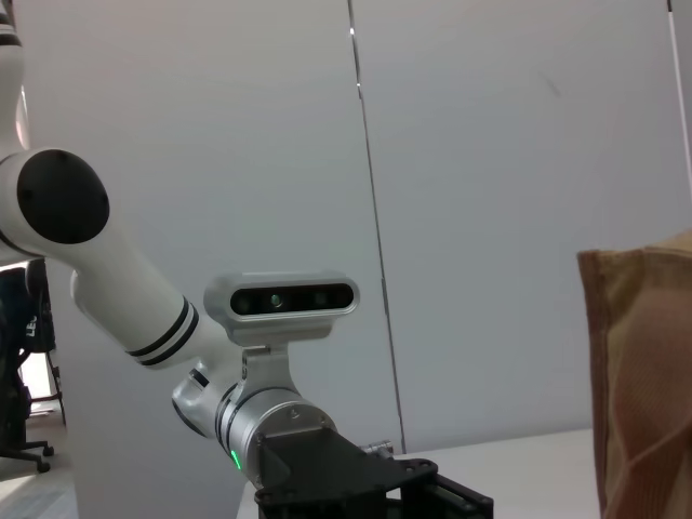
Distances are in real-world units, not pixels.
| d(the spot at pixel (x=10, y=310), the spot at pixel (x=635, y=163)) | 294cm |
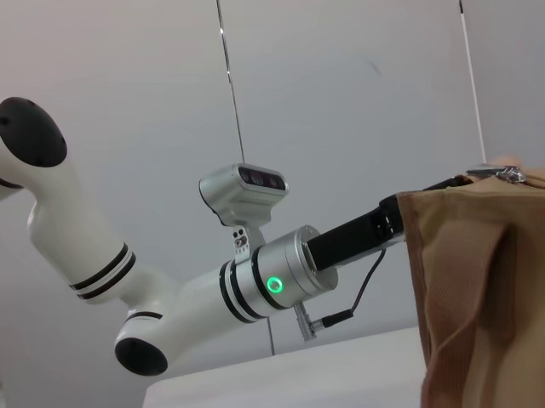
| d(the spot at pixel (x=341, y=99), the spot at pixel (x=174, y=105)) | 26cm |
